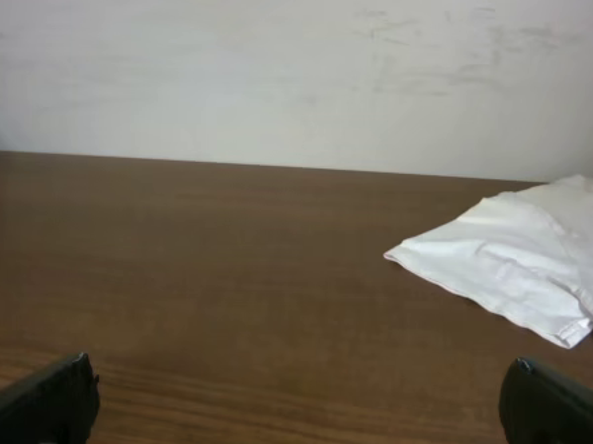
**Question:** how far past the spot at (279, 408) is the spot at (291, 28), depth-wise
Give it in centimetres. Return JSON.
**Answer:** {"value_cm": 26.2}

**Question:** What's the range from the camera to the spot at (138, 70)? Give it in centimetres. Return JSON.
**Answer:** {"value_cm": 60.1}

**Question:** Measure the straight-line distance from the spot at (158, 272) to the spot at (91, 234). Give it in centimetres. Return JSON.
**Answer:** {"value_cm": 11.4}

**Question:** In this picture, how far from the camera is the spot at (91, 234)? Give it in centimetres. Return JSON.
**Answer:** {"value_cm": 47.1}

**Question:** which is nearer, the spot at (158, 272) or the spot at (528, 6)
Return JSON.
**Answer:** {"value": "spot at (158, 272)"}

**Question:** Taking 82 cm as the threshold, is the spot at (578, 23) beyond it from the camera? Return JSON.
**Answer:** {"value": false}

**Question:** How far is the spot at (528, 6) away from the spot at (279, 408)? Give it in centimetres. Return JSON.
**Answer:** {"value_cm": 51.3}

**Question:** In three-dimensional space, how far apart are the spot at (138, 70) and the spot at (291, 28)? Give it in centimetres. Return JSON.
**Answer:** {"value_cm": 22.2}

